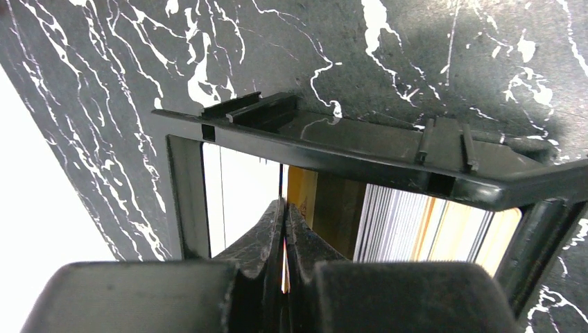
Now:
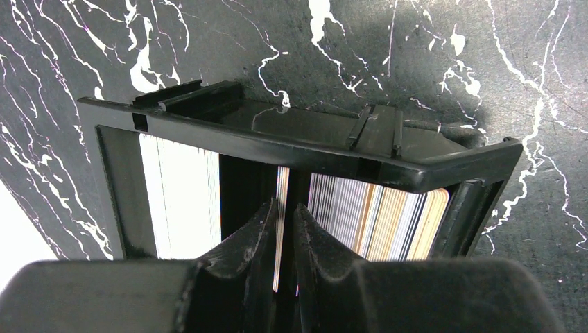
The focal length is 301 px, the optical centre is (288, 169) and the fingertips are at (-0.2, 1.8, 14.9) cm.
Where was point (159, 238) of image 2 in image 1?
[213, 241]
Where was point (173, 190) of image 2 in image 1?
[228, 195]
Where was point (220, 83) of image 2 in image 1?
[277, 95]
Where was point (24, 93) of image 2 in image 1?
[94, 104]
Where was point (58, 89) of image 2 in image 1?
[123, 100]
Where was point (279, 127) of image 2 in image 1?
[336, 139]
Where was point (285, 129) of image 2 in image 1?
[342, 140]
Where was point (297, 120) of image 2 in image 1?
[351, 131]
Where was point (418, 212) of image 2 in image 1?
[484, 230]
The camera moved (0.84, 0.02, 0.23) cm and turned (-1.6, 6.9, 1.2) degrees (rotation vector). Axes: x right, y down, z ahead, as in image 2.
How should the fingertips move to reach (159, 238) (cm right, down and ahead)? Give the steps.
In image 1: (213, 241)
Lens distortion: small, but there's too little parallax to triangulate reliably
Depth by eye: about 16.9 cm
Right of the camera = (x - centre x) * depth / focal length = (159 - 288) * 16.9 / 301 = -7.2 cm
Down from the camera = (y - centre y) * depth / focal length = (238 - 169) * 16.9 / 301 = 3.9 cm
From the fingertips = (right, down, depth) - fingertips = (-7.2, 3.9, 16.9) - (-0.2, 1.8, 14.9) = (-7.0, 2.1, 2.0) cm
Between the fingers? no
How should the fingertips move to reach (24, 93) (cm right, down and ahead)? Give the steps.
In image 1: (94, 104)
Lens distortion: small, but there's too little parallax to triangulate reliably
Depth by eye: about 25.4 cm
Right of the camera: about -22.6 cm
Down from the camera: about -6.5 cm
From the fingertips = (right, down, depth) - fingertips = (-22.6, -6.5, 25.4) - (-0.2, 1.8, 14.9) = (-22.4, -8.3, 10.5) cm
Between the fingers? no
